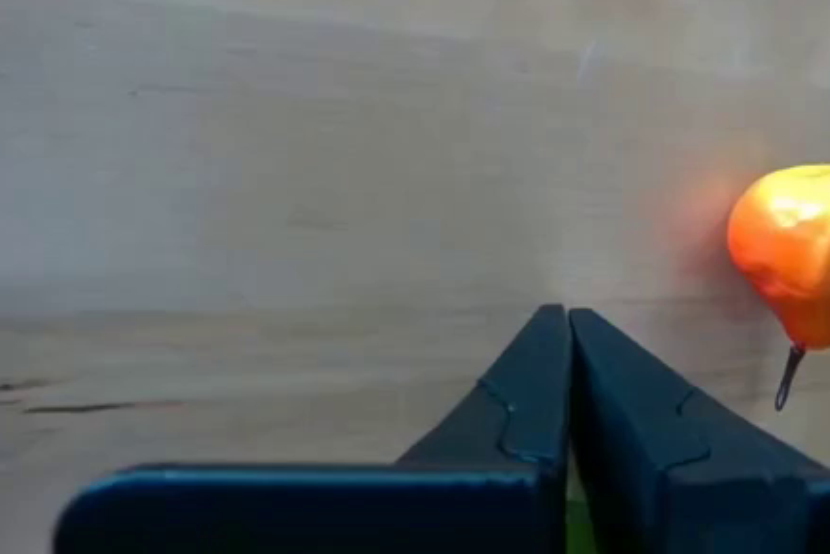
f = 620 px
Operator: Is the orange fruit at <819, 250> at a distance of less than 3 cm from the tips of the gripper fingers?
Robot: no
